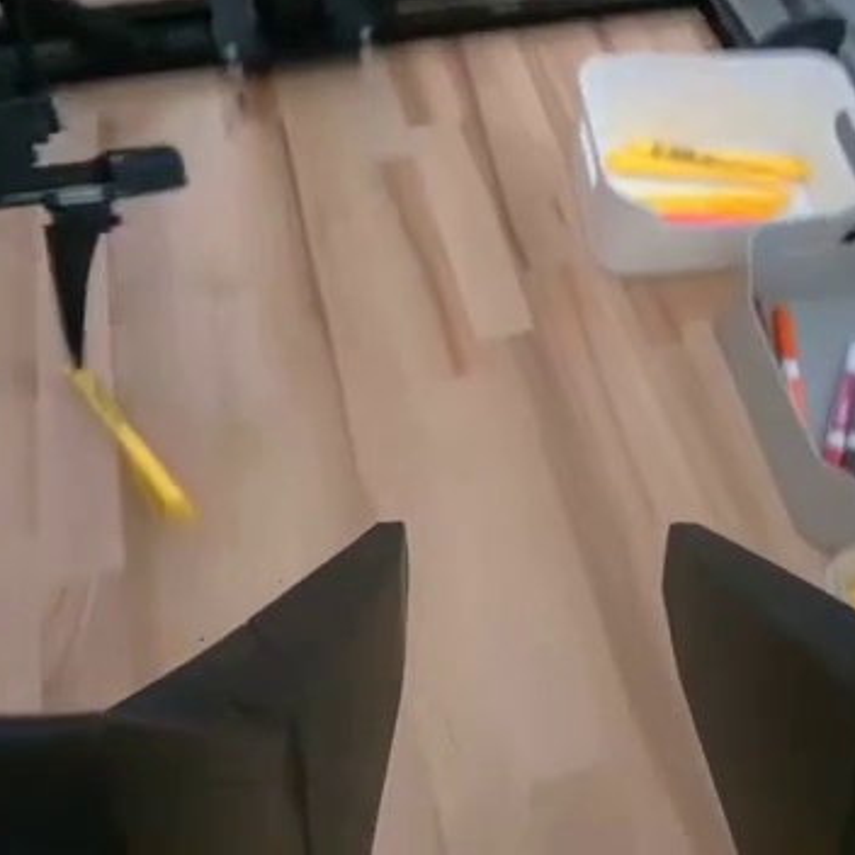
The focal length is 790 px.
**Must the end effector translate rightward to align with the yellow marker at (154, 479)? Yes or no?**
No.

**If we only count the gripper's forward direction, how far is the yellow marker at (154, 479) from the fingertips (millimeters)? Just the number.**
316

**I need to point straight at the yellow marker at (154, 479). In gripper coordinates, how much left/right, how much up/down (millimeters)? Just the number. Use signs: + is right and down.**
[-192, 134]

